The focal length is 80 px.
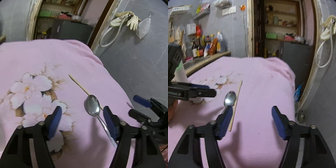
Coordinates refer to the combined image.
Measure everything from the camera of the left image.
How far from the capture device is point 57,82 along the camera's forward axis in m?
0.181

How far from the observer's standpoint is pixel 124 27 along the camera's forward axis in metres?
0.605

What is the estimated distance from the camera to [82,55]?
1.047ft

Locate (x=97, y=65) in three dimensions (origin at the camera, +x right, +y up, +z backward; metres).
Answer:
(0.052, 0.070, -0.300)

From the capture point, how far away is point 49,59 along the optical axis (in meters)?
0.229

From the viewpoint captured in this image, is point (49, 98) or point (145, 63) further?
point (145, 63)

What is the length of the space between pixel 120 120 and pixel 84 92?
0.403 ft

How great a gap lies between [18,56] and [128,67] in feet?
2.714

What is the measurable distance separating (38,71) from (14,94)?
0.285ft

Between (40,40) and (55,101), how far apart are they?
320 mm

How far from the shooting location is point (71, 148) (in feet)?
0.305

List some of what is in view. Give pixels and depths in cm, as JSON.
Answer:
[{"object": "single wooden chopstick", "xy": [80, 84], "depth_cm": 20.2}, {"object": "metal spoon", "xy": [93, 106], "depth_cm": 15.4}, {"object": "pink flowered cloth", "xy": [42, 58], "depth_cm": 21.9}]

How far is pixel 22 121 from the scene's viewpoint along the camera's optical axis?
0.290ft

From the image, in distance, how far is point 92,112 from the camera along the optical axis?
0.497 ft

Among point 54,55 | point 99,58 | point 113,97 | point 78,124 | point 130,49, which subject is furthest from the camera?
point 99,58

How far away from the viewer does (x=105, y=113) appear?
10.7cm

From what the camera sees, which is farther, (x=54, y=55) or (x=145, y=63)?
(x=145, y=63)

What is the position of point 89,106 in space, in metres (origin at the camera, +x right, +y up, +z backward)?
(0.012, -0.044, -0.154)
